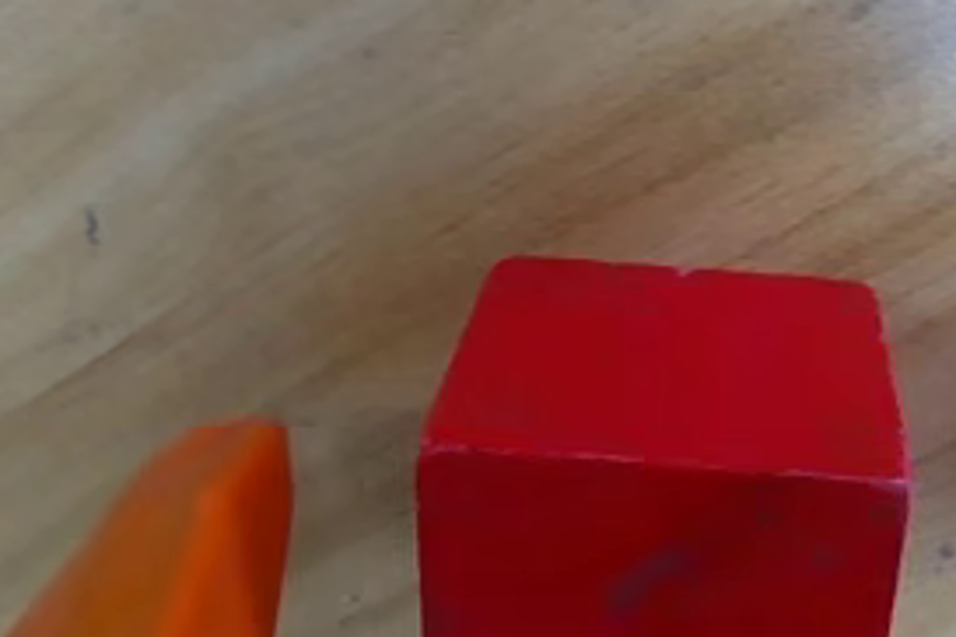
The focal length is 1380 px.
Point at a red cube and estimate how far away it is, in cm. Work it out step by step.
Location: (663, 467)
Endpoints: (417, 526), (899, 562)
Size in pixels = √((899 − 417)² + (562 − 526)²) = 483 px
Real size ≈ 3.8 cm
Distance from the camera = focal length × real size ÷ size in pixels = 1380 × 3.8 ÷ 483 = 10.9 cm
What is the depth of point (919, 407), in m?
0.150
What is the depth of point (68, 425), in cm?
16.2
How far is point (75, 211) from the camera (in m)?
0.149
